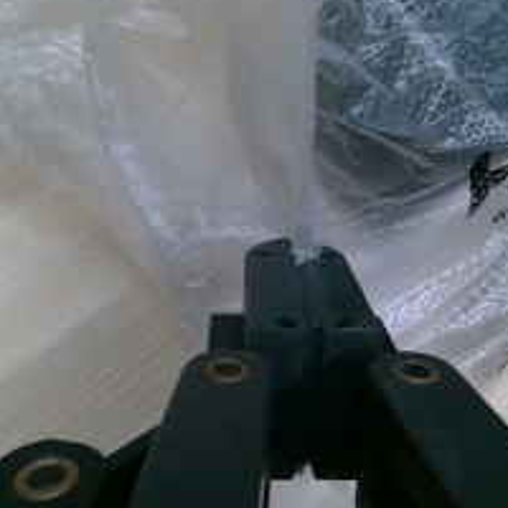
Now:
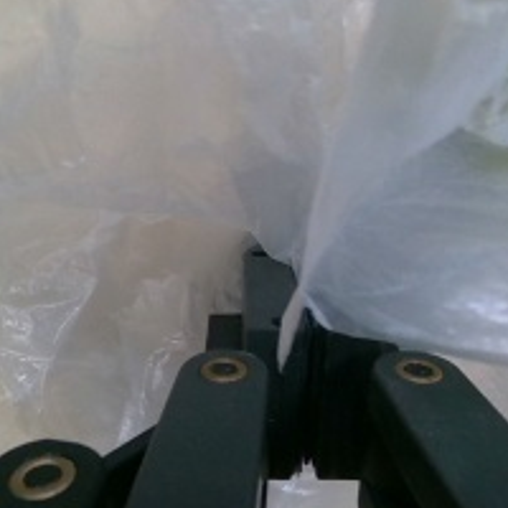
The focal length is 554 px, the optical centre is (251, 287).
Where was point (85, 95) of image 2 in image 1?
out of view
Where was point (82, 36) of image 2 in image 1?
out of view
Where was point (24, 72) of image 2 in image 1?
out of view
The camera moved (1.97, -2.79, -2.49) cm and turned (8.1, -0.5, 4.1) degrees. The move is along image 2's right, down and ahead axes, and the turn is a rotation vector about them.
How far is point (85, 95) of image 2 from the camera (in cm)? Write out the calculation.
Same point in image 1: out of view, so can't triangulate
Estimated depth ≈ 16.4 cm
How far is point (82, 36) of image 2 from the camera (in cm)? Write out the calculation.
Same point in image 1: out of view, so can't triangulate
Estimated depth ≈ 16.4 cm
